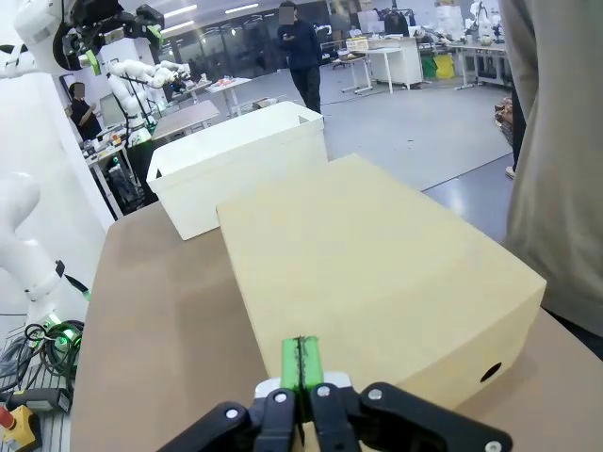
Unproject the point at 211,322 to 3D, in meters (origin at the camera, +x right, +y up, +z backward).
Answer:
(-0.124, -0.121, -0.454)

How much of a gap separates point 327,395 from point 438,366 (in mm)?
146

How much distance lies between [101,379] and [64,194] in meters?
1.51

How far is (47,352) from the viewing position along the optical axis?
23.12 inches

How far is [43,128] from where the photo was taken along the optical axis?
4.312 feet

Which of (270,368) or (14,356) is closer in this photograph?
(270,368)

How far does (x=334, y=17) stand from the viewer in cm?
474.5

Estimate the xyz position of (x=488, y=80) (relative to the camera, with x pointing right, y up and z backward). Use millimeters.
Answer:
(2655, 2188, -4033)

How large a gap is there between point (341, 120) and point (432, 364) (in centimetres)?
409.1

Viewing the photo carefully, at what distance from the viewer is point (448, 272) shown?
26.3cm

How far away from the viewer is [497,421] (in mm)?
249

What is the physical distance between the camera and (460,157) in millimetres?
2617

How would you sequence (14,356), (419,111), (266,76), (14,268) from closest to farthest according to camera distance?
(14,268), (14,356), (419,111), (266,76)

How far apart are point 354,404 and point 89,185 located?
6.332ft

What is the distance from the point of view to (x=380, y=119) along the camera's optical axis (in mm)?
3764

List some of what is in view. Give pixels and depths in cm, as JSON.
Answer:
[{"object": "shoebox", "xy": [367, 264], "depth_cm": 29.6}]

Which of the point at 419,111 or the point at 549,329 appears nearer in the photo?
the point at 549,329

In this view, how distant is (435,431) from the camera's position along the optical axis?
0.07 m
